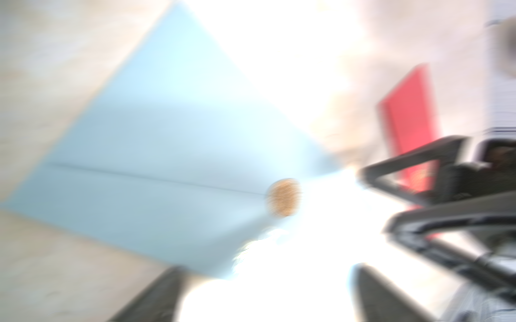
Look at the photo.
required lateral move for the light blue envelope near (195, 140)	left
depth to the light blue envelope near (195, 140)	9.5 cm
